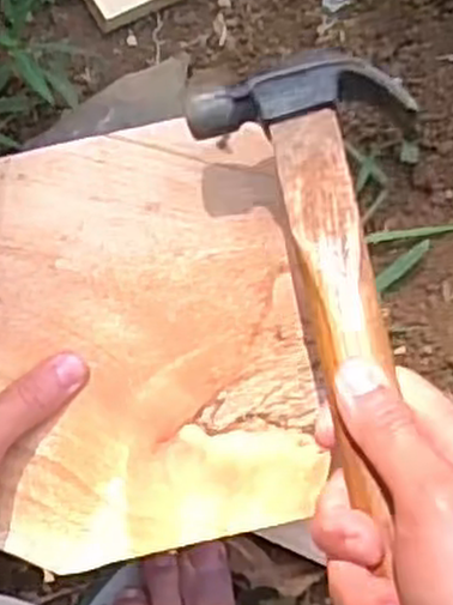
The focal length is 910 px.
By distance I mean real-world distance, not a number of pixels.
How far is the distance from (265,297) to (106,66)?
0.201m

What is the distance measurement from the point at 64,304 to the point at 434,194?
24.8cm

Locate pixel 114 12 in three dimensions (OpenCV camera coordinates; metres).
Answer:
(-0.067, -0.173, 0.539)

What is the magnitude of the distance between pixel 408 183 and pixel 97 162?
20.8cm

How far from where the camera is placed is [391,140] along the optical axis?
1.807 feet

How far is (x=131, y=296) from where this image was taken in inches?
16.91

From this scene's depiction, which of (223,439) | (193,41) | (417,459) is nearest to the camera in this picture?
(417,459)

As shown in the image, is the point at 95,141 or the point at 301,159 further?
the point at 95,141

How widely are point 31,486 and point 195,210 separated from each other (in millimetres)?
151

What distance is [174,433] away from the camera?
0.418 meters

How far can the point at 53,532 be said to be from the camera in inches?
16.12

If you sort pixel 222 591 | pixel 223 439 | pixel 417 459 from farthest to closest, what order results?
pixel 222 591 → pixel 223 439 → pixel 417 459

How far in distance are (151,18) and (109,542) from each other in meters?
0.319

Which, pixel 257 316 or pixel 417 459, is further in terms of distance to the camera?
pixel 257 316

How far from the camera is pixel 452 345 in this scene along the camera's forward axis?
1.813 ft

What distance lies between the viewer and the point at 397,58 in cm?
55.7

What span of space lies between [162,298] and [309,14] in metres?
0.243

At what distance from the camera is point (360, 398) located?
33.7 cm

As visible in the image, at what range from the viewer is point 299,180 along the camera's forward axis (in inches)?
14.78

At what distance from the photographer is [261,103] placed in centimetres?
38.3

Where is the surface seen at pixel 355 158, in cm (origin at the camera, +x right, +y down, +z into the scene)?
(7.7, -8.6, 55.3)

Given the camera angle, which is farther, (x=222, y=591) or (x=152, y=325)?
(x=222, y=591)

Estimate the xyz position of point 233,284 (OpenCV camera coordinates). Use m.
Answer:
(0.003, -0.009, 0.432)
